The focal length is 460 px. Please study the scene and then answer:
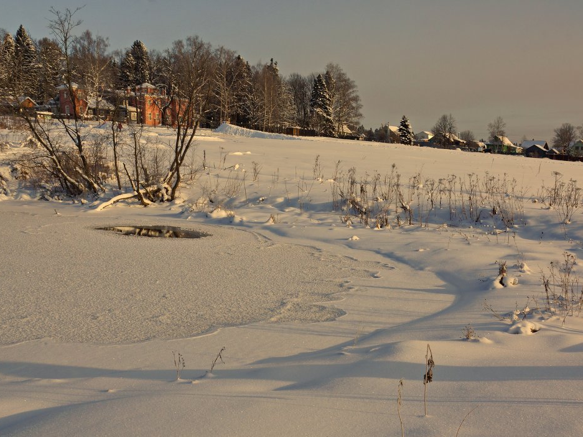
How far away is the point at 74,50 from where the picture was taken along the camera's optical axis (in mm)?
10512

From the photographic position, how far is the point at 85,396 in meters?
2.64

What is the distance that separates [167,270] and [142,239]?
2203 millimetres

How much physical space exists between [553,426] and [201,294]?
11.3ft

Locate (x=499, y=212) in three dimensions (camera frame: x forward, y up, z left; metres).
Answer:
(8.71, 0.12, -3.97)

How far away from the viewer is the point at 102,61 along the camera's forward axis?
1068 cm

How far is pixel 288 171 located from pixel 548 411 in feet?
42.1

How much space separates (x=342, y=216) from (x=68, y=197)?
293 inches

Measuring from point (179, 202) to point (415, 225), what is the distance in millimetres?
5746

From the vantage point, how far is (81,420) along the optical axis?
2.27 meters

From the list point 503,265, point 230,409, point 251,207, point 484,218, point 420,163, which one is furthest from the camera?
point 420,163

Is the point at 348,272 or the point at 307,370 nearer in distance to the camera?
the point at 307,370

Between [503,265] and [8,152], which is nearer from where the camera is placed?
[503,265]

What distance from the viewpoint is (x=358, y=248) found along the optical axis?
7.38 metres

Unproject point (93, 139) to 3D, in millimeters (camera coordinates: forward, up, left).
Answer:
(13191, 2222, 5554)

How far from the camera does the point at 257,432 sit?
2137 millimetres

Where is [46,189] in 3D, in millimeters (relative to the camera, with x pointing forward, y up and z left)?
(12597, 784, 6552)

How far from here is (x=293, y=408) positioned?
235 cm

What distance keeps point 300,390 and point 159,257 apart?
428cm

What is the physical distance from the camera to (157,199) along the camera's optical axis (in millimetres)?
11725

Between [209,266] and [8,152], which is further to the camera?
[8,152]

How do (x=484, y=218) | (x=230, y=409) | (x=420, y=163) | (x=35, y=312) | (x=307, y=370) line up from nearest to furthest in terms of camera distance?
(x=230, y=409) < (x=307, y=370) < (x=35, y=312) < (x=484, y=218) < (x=420, y=163)

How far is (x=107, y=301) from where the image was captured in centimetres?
451
